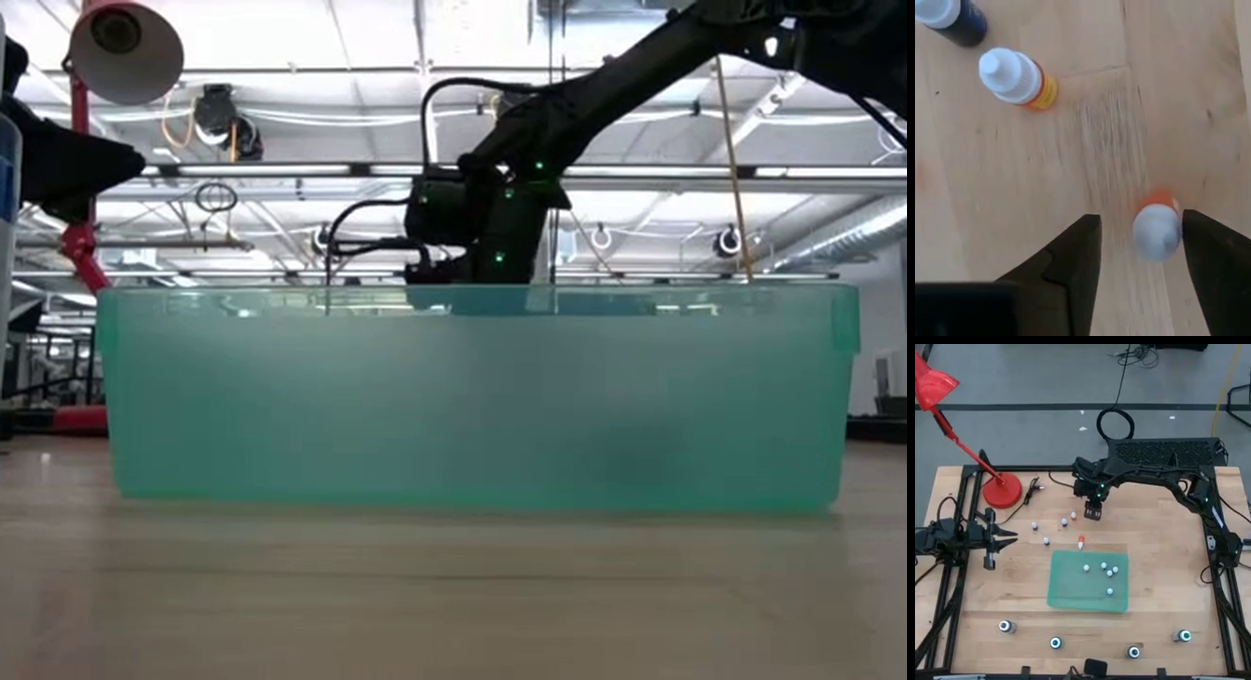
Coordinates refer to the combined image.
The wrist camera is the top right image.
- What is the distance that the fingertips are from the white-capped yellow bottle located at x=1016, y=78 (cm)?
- Roughly 6.4 cm.
